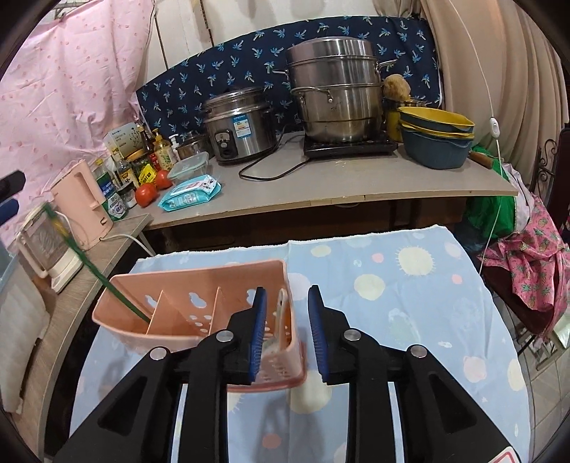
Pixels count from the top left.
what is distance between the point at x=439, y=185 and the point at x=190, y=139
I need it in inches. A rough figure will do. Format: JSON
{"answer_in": 38}
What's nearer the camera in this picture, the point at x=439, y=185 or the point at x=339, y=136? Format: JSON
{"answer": "point at x=439, y=185"}
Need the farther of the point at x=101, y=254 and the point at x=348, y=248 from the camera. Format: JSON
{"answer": "point at x=101, y=254"}
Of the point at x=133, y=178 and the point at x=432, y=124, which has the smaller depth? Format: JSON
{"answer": "point at x=432, y=124"}
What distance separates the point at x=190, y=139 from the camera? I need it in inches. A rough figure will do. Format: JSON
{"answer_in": 34}
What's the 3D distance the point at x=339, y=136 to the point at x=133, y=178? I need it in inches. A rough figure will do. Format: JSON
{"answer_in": 32}
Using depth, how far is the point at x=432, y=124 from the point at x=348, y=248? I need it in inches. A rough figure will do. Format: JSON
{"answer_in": 15}
